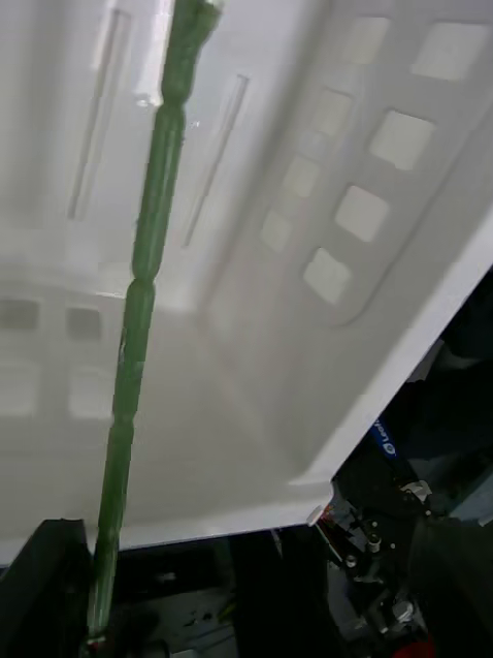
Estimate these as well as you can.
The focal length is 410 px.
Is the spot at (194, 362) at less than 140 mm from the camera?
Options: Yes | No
No
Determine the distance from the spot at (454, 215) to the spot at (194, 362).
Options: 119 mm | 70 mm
119 mm
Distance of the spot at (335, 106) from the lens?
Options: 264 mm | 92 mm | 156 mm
156 mm
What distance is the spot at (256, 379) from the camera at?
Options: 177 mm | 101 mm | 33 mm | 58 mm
177 mm
